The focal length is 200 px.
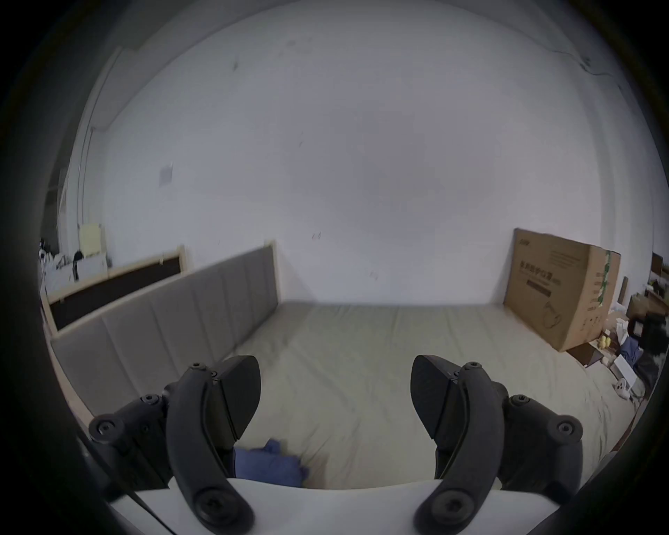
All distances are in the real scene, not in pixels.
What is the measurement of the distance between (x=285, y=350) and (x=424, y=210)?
98.0cm

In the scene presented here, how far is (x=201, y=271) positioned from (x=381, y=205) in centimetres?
90.5

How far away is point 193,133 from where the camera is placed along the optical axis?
1.043 meters

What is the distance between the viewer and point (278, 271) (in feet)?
3.980

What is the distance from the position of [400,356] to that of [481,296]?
31.41 inches

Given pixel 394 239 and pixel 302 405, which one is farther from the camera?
pixel 394 239

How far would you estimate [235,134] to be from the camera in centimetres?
101.7

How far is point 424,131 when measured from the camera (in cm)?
86.2

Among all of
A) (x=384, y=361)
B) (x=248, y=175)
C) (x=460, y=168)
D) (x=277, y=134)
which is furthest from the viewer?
(x=248, y=175)

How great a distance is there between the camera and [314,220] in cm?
109.9

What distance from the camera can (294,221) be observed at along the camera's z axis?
3.662ft

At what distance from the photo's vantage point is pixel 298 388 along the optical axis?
54.2 centimetres

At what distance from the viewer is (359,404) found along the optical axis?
0.480m

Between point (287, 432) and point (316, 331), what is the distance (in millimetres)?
520

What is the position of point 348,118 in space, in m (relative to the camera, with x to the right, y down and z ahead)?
(0.075, -0.848, 0.910)

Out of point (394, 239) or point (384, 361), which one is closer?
point (384, 361)

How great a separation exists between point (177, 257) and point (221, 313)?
1013mm

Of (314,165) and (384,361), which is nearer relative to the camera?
(384,361)

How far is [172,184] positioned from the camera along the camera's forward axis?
117.9cm

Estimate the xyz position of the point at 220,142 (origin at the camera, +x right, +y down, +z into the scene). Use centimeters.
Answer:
(-79.9, -87.4, 104.5)

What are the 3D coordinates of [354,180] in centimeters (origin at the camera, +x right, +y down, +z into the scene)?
(10.8, -47.9, 100.5)

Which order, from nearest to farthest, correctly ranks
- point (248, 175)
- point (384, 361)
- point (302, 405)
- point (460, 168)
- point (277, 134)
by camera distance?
point (302, 405), point (384, 361), point (460, 168), point (277, 134), point (248, 175)

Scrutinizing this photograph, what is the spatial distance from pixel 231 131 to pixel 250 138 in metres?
0.190
